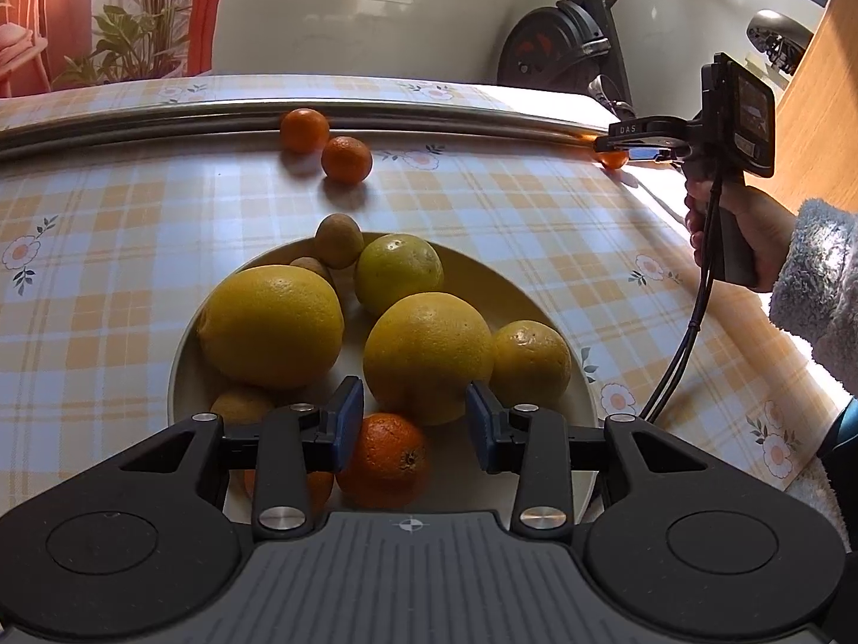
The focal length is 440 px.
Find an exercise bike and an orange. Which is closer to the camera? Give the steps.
Exercise bike: pixel (566, 49), depth ≈ 112.6 cm
Orange: pixel (346, 161), depth ≈ 30.5 cm
Compare the depths: 30.5 < 112.6
Answer: orange
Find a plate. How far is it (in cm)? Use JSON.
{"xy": [458, 482], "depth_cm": 18.6}
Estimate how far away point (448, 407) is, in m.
0.174
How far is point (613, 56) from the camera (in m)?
1.003
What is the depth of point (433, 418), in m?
0.178
